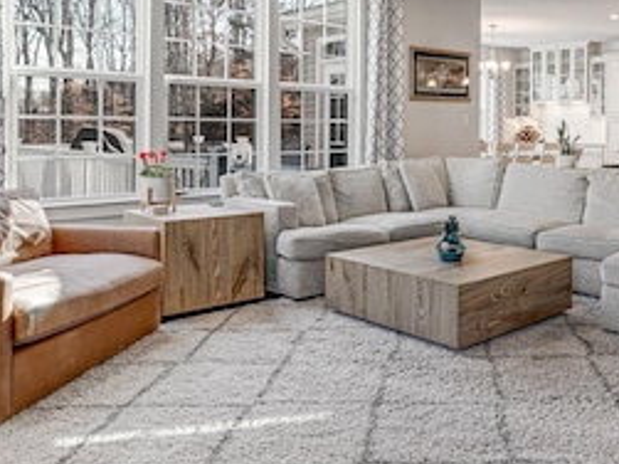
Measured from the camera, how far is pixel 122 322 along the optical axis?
3685 mm

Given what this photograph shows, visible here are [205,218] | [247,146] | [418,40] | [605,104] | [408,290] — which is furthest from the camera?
[605,104]

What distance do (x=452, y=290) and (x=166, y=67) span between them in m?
2.97

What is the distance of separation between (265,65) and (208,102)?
0.60m

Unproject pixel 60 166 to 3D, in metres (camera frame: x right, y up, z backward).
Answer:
(-1.65, 0.48, -4.95)

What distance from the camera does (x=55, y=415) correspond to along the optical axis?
3003 millimetres

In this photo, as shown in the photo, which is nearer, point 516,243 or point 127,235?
point 127,235

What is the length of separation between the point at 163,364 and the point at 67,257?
30.4 inches

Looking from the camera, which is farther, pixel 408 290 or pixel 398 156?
pixel 398 156

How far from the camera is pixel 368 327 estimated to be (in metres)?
3.99

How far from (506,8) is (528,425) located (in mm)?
7095

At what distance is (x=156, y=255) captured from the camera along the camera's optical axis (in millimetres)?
3981

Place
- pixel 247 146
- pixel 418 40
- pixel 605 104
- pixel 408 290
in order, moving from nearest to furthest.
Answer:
pixel 408 290 → pixel 247 146 → pixel 418 40 → pixel 605 104

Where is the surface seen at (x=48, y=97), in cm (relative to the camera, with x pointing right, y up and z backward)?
(-172, 94, -485)

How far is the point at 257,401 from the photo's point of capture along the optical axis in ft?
9.98

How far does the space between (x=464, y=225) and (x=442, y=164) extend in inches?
43.2

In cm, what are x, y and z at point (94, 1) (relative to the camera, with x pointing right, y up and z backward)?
(-149, 165, -494)

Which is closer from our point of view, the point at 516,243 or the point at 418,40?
the point at 516,243

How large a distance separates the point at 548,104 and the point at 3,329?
10.8 meters

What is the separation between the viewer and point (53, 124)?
4895mm

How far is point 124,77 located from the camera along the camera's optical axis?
507 cm

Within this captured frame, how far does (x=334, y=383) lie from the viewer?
317 centimetres

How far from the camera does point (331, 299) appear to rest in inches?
167
